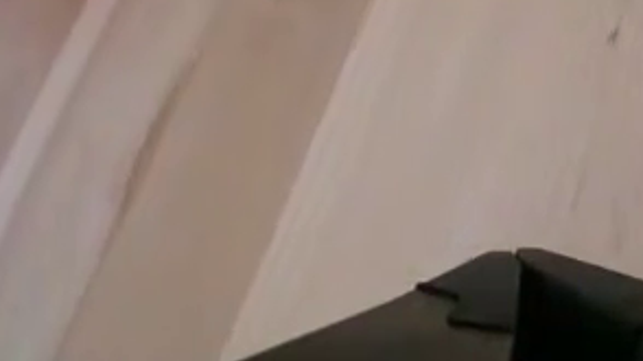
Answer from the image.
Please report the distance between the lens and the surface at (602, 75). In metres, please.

0.193 meters

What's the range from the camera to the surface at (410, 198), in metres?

0.203 meters

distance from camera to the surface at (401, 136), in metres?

0.209 meters

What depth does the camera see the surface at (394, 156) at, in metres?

0.208 meters

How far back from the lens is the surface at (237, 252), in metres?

0.215 meters

